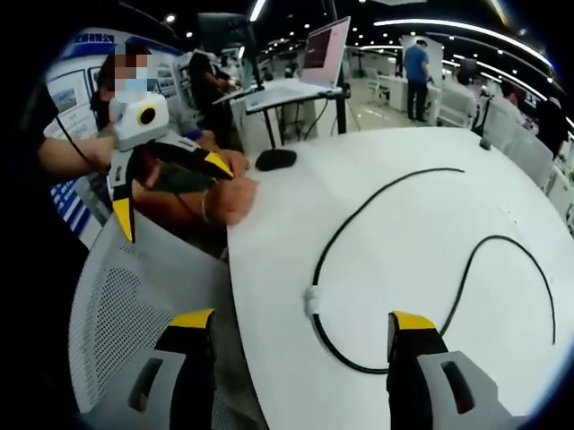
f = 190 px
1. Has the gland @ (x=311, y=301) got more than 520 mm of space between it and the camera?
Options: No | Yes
No
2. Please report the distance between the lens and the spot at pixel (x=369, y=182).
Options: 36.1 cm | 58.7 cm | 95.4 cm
36.1 cm
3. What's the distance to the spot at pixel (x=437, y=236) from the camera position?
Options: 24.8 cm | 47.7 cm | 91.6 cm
24.8 cm
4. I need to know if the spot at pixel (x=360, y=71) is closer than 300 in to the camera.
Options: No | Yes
Yes
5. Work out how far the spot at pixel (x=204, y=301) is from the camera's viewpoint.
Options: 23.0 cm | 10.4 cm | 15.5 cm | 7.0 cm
23.0 cm
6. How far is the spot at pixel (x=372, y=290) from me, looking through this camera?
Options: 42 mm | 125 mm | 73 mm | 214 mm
214 mm
